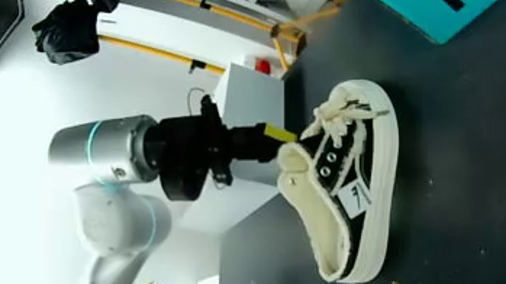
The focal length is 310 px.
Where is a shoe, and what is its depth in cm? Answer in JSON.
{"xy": [337, 178], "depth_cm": 32.0}
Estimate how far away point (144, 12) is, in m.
1.919
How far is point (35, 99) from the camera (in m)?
1.521
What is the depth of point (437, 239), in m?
0.265
